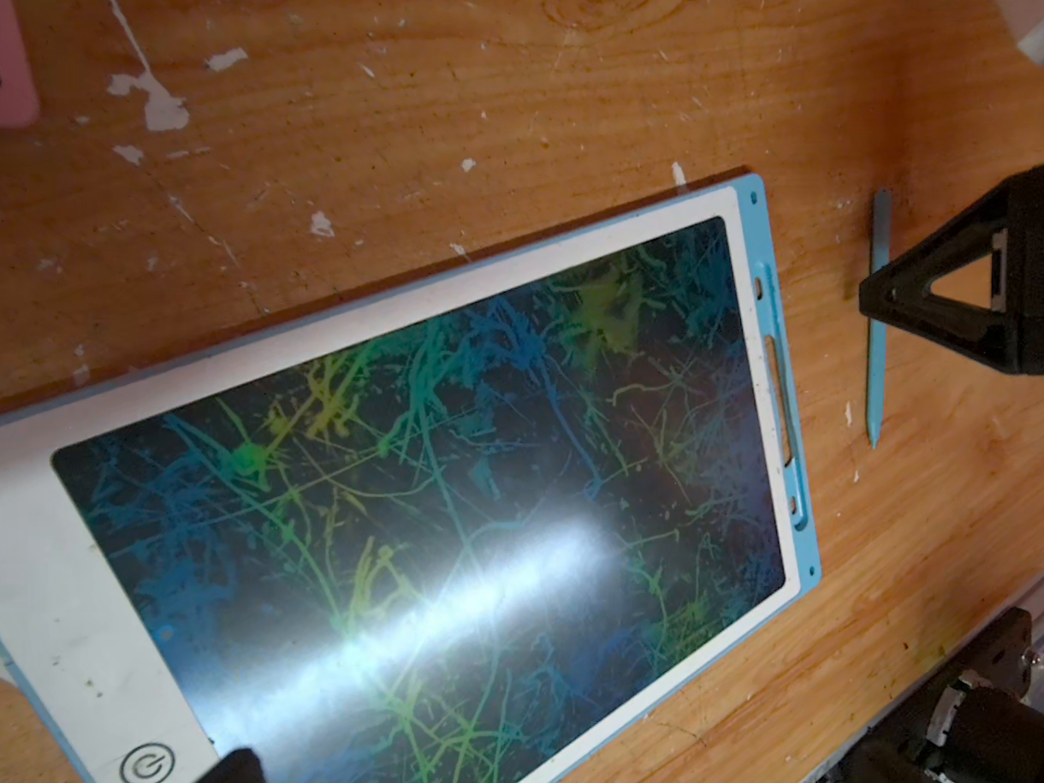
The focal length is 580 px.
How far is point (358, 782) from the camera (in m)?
0.20
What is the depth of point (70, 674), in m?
0.15
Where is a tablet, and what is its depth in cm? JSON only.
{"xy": [386, 544], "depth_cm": 18.9}
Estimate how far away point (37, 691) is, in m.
0.15
